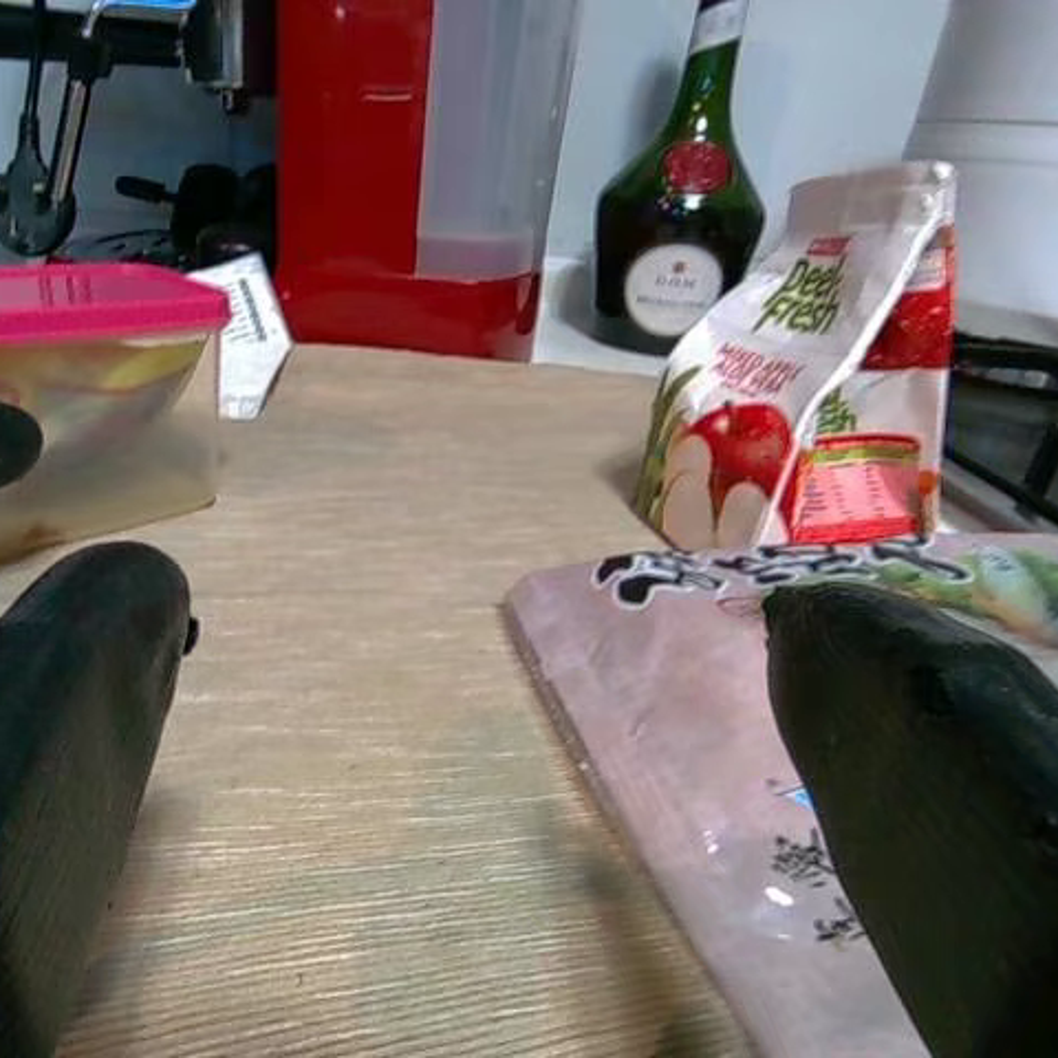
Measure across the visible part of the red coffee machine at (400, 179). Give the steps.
True span: about 13.8 cm
Edges: (281, 179), (552, 179)
Apparent span = 552 - 281 = 271 px
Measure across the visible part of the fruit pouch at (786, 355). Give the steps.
True span: about 8.0 cm
Edges: (671, 355), (948, 355)
Apparent span = 948 - 671 = 277 px
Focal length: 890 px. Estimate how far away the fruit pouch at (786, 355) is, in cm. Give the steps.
Depth = focal length * true span / apparent span = 890 * 8.0 / 277 = 25.7 cm
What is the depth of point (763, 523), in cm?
25.3
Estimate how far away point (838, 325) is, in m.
0.252
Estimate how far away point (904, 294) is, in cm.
24.6
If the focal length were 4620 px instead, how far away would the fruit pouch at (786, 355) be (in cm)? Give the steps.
Depth = focal length * true span / apparent span = 4620 * 8.0 / 277 = 133.4 cm
